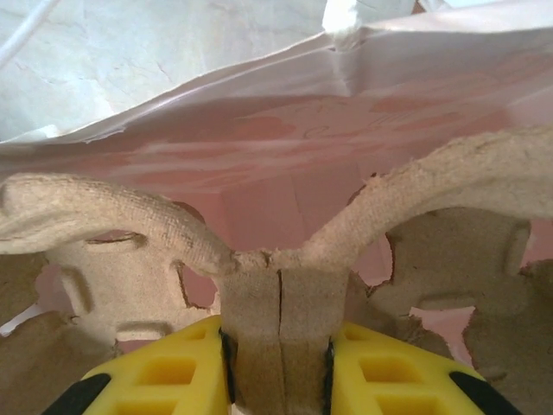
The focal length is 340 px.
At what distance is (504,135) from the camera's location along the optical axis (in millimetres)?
64

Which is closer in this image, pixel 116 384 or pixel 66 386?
pixel 116 384

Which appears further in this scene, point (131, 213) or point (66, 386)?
point (66, 386)

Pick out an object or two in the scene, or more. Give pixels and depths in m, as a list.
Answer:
- carrier [130, 225]: 0.071 m

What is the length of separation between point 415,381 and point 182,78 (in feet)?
1.15

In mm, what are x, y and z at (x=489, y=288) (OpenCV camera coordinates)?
(65, 24, 101)

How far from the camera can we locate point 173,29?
0.35 metres

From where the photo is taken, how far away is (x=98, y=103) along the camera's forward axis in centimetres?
37.2

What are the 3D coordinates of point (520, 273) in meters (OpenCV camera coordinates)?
(0.074, 0.019, 0.100)

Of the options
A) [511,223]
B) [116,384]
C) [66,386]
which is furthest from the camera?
[66,386]

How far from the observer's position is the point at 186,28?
13.58 inches

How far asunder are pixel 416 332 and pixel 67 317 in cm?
11.6

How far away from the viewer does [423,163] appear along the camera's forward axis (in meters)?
0.07

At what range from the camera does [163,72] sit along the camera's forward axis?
35.2 centimetres

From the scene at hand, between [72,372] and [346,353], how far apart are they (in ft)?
0.34

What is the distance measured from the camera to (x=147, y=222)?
0.07 metres

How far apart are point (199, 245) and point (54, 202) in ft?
0.10

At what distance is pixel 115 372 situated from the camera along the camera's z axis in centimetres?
6.4
